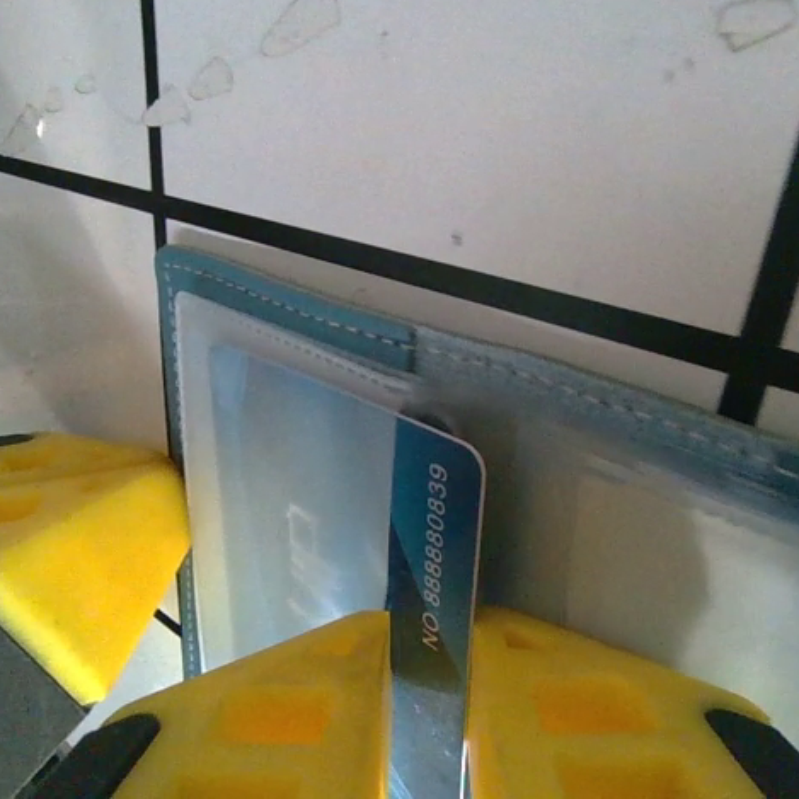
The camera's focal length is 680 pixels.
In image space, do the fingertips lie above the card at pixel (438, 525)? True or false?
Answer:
false
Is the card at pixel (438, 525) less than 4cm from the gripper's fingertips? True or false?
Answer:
true
